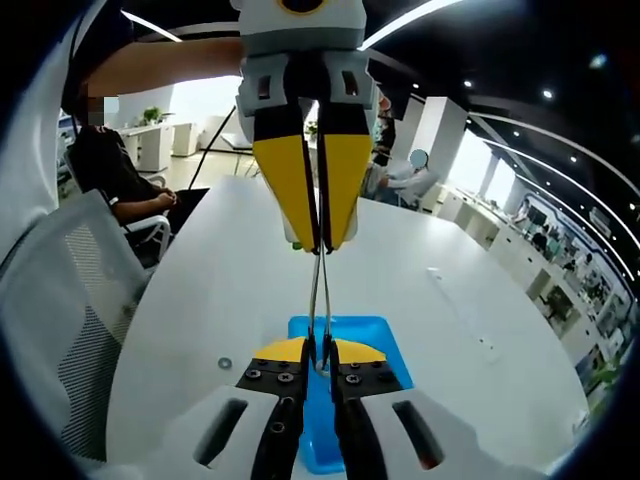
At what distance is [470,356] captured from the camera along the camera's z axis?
0.896 ft

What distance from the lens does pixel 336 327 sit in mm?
235

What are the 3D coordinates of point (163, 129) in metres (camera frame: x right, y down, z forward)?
(-2.297, -1.676, 2.096)

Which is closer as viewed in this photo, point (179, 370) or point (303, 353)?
point (303, 353)

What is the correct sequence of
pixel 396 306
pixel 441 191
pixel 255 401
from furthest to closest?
pixel 441 191
pixel 396 306
pixel 255 401

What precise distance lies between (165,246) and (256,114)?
29.75 inches

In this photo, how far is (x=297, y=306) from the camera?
0.983 feet

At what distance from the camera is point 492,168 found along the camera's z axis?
3.88m

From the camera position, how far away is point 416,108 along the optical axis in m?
3.56

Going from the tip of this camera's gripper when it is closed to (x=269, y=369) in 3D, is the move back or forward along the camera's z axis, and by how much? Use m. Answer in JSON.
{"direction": "back", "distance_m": 0.053}

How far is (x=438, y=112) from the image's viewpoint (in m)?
3.09

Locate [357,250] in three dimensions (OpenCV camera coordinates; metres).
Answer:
(0.083, 0.014, 0.482)

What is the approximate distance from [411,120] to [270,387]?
16.200ft

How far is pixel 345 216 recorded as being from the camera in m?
0.08

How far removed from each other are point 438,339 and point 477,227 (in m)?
3.03

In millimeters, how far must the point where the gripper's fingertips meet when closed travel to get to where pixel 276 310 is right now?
173

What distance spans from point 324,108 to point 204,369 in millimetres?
255

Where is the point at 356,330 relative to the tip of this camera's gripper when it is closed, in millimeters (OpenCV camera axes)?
(40, 46, 122)

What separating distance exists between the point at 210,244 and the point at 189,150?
410.8 centimetres

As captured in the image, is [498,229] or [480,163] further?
[480,163]

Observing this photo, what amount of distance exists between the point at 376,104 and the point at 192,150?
15.038ft

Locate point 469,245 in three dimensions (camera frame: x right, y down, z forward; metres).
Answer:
(0.677, 0.004, 0.800)

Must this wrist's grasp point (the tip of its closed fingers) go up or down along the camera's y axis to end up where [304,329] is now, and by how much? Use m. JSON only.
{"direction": "down", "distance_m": 0.032}

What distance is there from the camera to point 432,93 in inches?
120.82

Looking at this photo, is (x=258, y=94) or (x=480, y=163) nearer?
(x=258, y=94)

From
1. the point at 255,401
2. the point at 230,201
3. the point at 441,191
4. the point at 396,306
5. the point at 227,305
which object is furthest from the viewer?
the point at 441,191

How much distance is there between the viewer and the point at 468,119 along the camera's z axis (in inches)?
131.70
